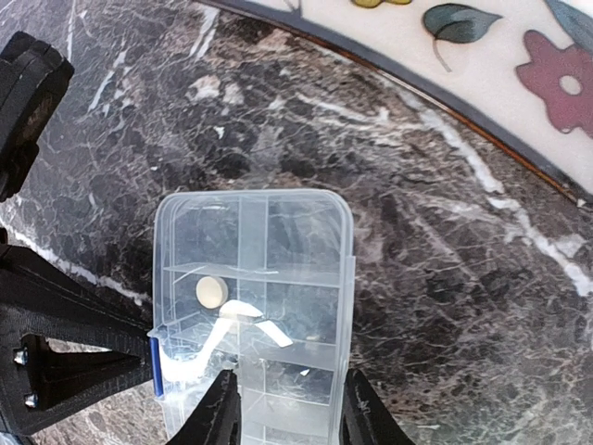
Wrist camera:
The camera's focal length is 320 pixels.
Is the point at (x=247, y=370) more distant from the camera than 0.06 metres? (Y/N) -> Y.
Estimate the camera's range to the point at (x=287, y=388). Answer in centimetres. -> 10 centimetres.
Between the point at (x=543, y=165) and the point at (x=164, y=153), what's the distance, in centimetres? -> 14 centimetres.
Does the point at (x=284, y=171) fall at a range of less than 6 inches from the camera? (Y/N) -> Y.
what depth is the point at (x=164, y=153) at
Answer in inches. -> 5 inches.
